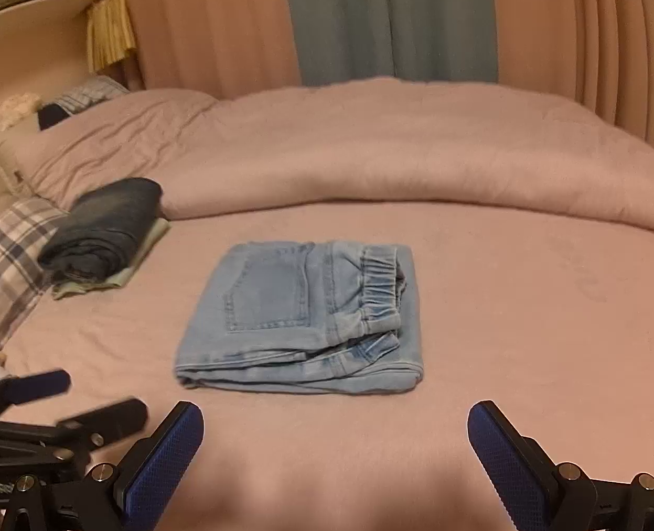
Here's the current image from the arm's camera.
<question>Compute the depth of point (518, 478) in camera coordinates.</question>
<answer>0.063 m or so.</answer>
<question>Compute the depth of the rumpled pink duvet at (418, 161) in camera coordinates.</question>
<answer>0.463 m or so.</answer>
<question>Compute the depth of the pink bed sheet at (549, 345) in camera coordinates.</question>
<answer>0.244 m or so.</answer>
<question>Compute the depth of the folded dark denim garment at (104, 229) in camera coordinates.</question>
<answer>0.427 m or so.</answer>
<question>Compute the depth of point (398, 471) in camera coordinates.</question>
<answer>0.185 m or so.</answer>
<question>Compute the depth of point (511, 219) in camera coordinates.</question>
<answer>0.421 m or so.</answer>
